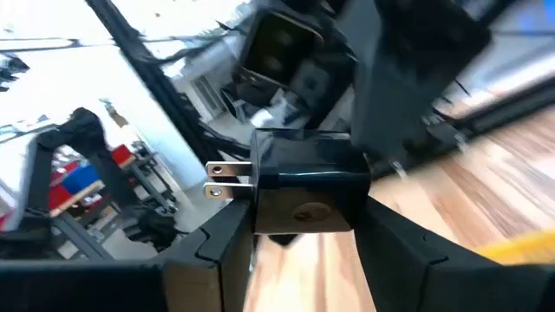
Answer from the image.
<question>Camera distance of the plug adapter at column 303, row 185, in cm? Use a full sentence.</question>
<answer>Measured from the camera, the plug adapter at column 303, row 185 is 8.8 centimetres away.</answer>
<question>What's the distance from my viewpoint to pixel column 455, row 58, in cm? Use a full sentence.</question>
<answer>From the lens, pixel column 455, row 58 is about 10.7 centimetres away.</answer>
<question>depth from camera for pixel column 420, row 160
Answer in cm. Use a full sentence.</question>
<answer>The picture puts pixel column 420, row 160 at a depth of 50.3 centimetres.</answer>
